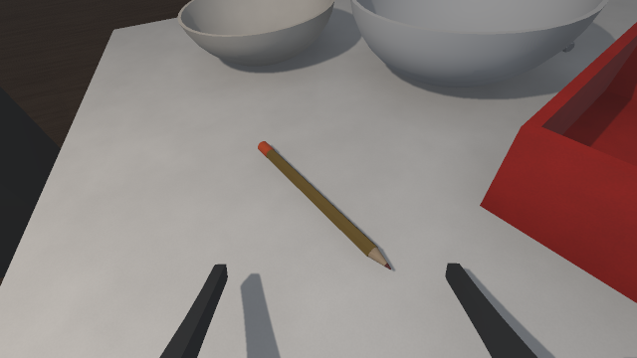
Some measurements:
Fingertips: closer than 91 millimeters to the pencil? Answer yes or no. Yes.
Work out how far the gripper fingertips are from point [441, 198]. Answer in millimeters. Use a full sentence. From the end effector fingertips to point [441, 198] it is 78 millimeters.
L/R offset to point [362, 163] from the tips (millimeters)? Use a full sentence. The side offset from the fingertips to point [362, 163] works out to 21 millimeters right.
